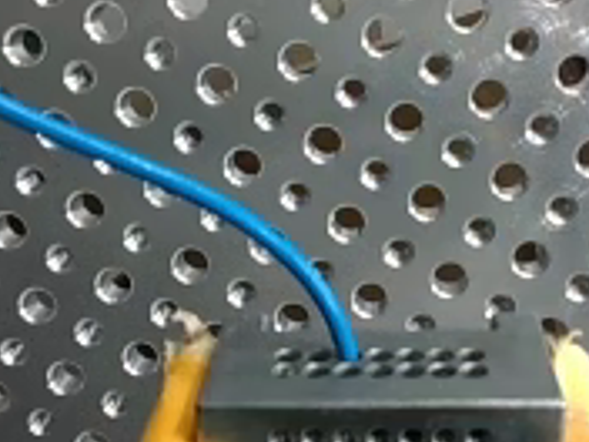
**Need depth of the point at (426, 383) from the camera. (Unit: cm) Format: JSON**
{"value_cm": 10.9}

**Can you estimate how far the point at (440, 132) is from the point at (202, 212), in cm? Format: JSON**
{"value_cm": 6.1}

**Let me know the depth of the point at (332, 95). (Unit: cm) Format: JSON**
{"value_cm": 23.4}

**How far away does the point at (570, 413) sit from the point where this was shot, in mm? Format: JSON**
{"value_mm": 112}

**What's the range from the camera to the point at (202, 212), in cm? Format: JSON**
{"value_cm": 24.7}

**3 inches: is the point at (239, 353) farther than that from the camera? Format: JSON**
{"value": true}

